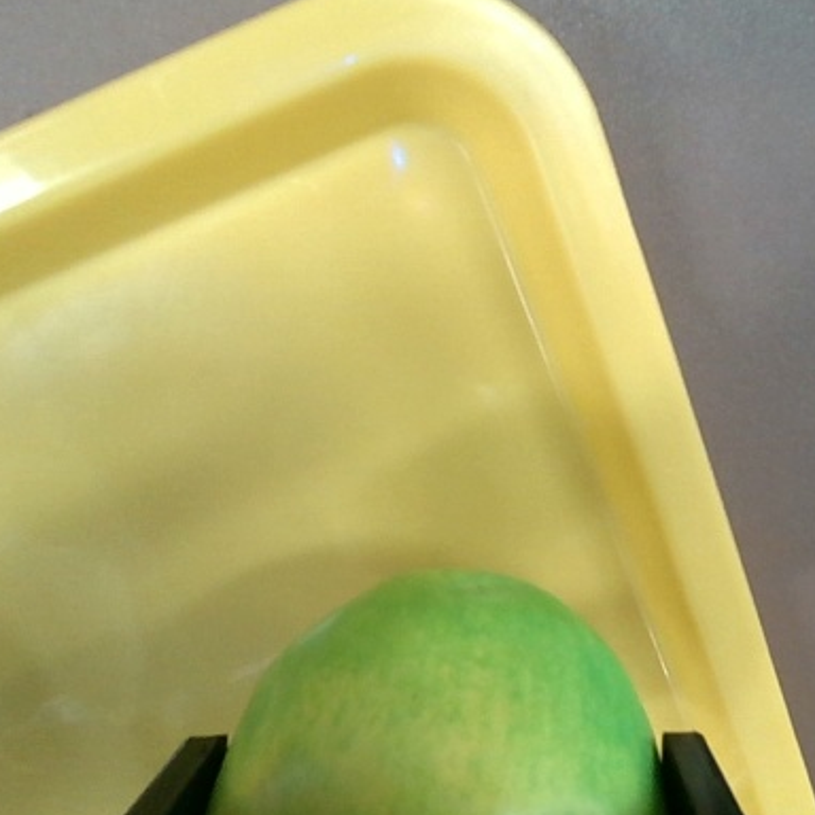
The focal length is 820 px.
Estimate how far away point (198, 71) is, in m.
0.140
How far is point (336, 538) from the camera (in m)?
0.204
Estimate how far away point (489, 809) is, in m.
0.116
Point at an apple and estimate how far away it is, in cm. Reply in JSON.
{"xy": [442, 771], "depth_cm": 11.8}
